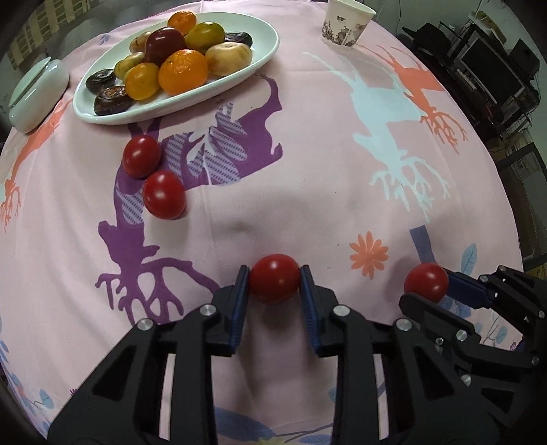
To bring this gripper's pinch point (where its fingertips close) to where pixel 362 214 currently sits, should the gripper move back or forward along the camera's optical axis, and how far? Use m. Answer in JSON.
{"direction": "forward", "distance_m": 0.020}

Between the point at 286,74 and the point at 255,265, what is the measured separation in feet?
0.658

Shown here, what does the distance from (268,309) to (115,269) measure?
0.369 ft

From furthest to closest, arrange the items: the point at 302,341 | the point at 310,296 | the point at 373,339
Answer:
1. the point at 302,341
2. the point at 310,296
3. the point at 373,339

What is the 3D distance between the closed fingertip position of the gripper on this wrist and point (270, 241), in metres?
0.020

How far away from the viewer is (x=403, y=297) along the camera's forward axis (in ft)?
0.340

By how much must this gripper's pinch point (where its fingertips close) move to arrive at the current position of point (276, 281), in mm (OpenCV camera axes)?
(2, 0, -19)

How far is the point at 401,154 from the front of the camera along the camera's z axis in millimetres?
172

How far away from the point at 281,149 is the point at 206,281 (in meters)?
0.111

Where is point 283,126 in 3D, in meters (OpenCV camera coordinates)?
(0.009, -0.077, 0.166)

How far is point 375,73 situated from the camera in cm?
21.1

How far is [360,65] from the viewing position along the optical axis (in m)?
0.214

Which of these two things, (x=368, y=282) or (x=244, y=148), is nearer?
(x=368, y=282)

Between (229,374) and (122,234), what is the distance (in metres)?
0.123

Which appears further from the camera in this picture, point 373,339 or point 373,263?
point 373,263

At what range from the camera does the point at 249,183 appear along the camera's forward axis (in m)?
0.147

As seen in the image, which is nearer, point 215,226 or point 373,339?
point 373,339

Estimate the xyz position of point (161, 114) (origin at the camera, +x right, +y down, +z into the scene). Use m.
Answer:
(-0.093, -0.085, 0.140)

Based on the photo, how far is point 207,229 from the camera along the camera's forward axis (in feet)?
0.437

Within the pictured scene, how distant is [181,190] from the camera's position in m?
0.124

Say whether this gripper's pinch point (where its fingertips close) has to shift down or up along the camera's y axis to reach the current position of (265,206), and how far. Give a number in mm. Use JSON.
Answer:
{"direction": "up", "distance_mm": 42}

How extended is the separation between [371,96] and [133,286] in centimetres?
29.1

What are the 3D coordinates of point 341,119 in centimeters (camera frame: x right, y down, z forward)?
(6.5, -9.4, 17.7)

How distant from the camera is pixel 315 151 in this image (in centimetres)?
16.2

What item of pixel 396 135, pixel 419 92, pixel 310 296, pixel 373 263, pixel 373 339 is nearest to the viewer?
pixel 373 339

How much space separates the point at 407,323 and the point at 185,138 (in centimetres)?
18.8

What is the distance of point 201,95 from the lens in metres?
0.138
